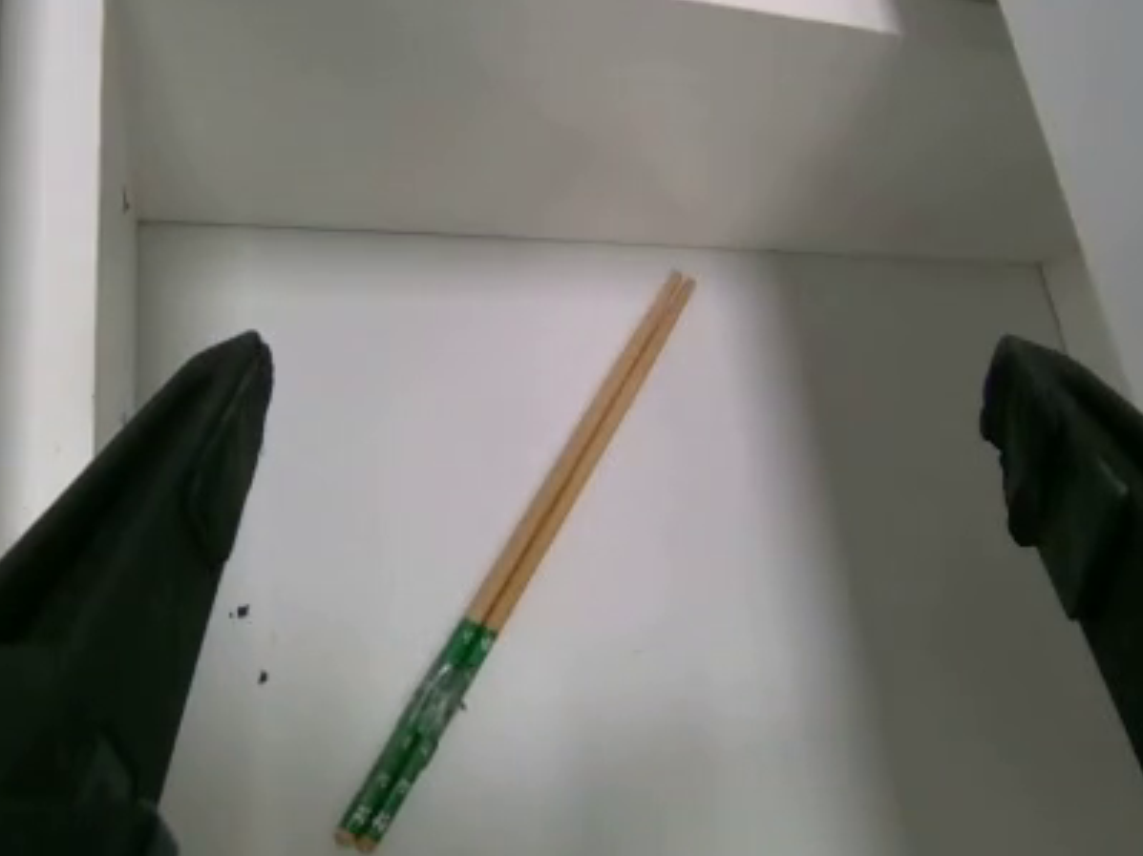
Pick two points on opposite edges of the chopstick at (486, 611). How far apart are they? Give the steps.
True size ≈ 22.7 cm
Edge pixels: (354, 844), (679, 275)
Size in pixels = √((679 - 354)² + (844 - 275)²) = 655 px
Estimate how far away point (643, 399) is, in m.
0.35
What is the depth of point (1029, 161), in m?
0.33
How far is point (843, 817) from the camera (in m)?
0.32
